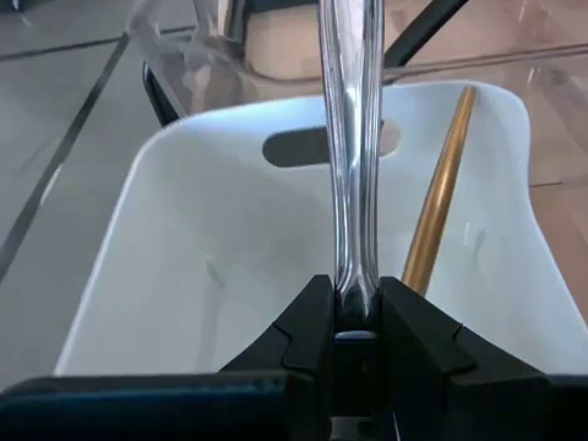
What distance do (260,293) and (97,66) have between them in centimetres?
268.6

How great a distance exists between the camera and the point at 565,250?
0.592 feet

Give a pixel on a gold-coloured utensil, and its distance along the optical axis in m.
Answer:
[439,195], 0.114 m

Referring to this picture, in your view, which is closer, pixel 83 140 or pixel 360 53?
pixel 360 53

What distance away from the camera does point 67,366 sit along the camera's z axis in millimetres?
95

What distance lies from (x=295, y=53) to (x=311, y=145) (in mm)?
224

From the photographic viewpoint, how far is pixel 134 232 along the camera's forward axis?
12.6 cm

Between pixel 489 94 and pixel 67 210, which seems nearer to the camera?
pixel 489 94

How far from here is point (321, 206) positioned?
17.9cm

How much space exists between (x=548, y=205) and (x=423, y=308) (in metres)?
0.161

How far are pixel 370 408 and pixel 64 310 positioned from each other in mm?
1445

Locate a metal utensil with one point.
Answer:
(352, 146)

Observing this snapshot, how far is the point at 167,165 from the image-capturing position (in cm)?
14.5

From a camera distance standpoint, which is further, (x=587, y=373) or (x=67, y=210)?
(x=67, y=210)

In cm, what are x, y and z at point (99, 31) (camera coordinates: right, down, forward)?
(-131.4, -128.5, 277.2)

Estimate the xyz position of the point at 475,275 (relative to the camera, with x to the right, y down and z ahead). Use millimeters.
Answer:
(77, 23, 164)

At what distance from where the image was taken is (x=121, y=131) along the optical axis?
1921mm

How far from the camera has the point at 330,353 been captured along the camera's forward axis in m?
0.075

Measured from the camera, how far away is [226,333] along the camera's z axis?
0.554 ft
